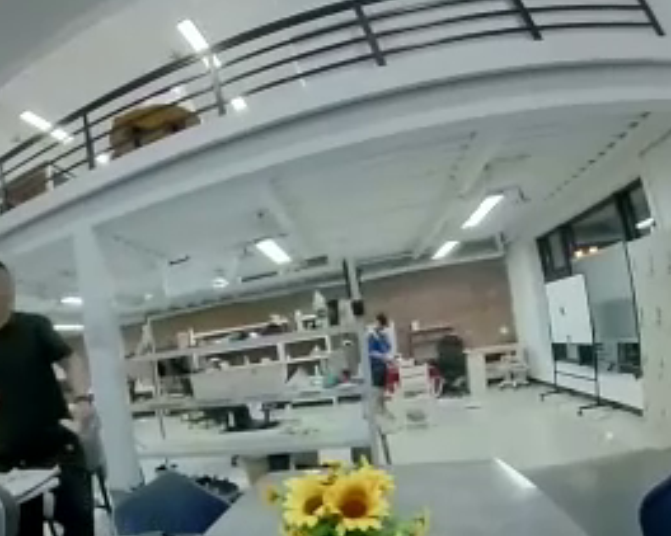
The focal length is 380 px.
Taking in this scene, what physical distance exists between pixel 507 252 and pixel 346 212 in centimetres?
410.2

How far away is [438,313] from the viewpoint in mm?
7291

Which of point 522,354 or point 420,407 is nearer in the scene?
point 420,407

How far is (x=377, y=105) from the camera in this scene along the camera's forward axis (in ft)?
9.51

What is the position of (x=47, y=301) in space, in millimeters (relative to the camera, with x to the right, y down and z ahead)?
(-3704, 308, 4057)

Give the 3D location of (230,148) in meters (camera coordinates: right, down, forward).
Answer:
(-0.749, -0.936, 2.903)

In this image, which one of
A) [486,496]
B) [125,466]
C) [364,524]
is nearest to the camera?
[364,524]

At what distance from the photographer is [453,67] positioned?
113.02 inches

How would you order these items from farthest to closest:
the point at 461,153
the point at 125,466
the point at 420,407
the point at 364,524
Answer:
the point at 420,407, the point at 461,153, the point at 125,466, the point at 364,524

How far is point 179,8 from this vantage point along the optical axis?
11.895 feet

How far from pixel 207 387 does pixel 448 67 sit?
119.24 inches

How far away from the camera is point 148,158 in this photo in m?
2.85

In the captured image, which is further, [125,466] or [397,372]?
[397,372]

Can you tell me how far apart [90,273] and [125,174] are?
0.92 metres

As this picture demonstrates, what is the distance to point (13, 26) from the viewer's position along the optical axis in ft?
10.03

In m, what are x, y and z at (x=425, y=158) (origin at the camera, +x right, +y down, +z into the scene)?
(0.848, -0.995, 3.798)

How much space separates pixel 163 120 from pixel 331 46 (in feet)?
5.16

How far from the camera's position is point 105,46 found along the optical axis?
12.023 feet

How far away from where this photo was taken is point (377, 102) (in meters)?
2.90

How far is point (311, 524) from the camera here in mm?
452

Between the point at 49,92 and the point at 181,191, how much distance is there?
9.344 feet

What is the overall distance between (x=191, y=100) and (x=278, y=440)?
316.7cm

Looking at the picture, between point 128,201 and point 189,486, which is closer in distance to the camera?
point 189,486
